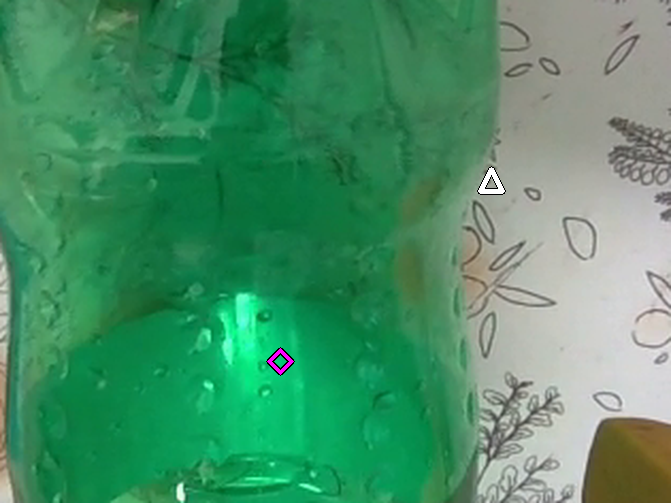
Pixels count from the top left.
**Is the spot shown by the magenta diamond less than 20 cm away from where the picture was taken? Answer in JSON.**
{"value": true}

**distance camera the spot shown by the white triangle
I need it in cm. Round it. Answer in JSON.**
{"value_cm": 14}

